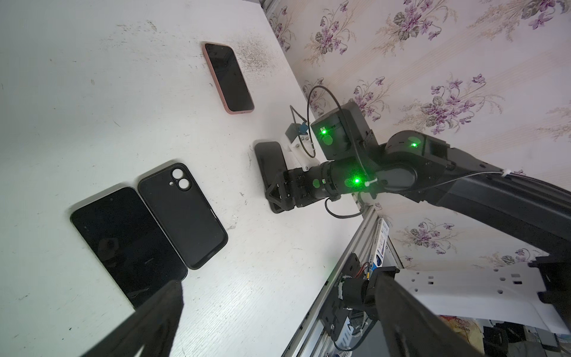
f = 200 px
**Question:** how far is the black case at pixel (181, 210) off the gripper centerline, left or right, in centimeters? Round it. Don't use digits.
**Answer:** Sixteen centimetres to the left

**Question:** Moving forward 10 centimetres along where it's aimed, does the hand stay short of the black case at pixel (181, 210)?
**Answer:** Yes

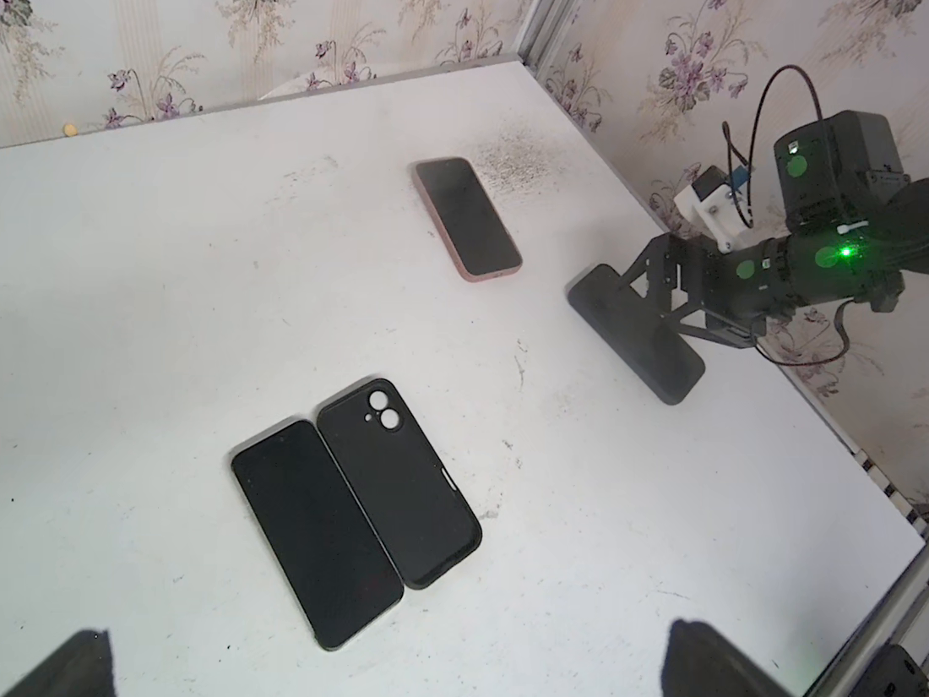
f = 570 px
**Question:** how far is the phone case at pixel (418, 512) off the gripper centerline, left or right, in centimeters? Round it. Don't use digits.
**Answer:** Two centimetres to the right

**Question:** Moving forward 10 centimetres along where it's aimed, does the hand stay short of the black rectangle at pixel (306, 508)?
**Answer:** Yes

